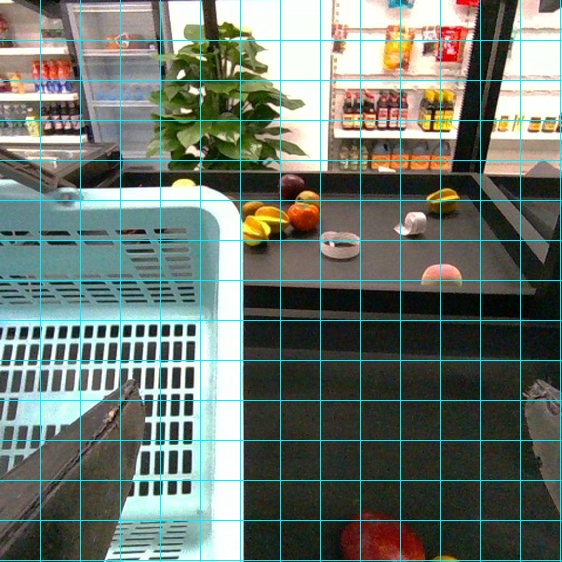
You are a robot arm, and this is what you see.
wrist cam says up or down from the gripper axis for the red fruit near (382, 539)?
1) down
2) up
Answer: 1
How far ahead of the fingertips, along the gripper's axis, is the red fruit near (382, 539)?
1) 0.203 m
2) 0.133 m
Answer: 1
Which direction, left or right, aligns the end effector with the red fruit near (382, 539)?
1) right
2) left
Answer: 1
